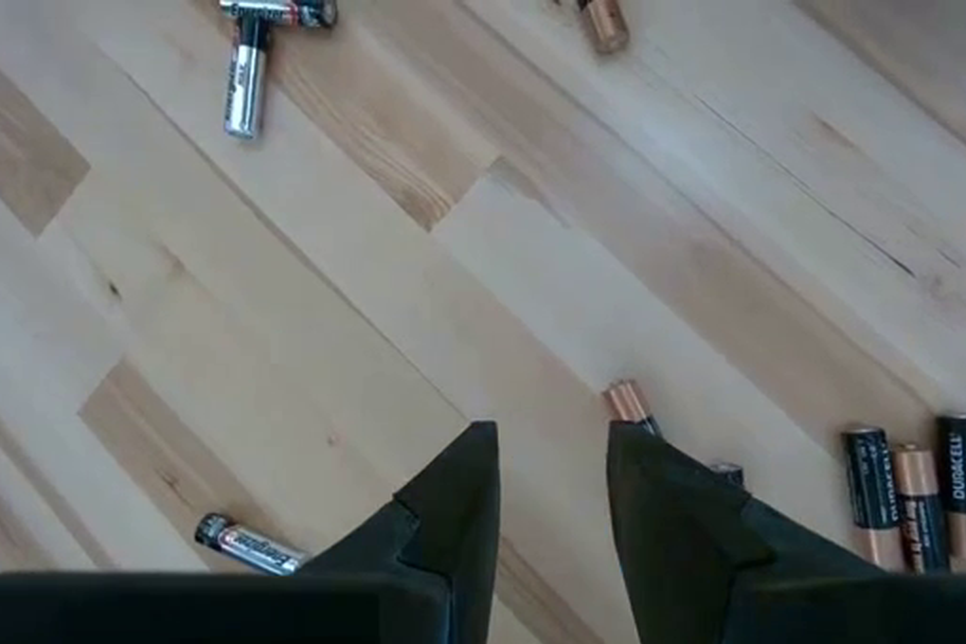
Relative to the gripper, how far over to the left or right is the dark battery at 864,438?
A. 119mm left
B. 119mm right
B.

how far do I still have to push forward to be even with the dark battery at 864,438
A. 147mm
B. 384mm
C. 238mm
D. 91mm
D.

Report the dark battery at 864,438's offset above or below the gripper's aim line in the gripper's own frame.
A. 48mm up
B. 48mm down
B.

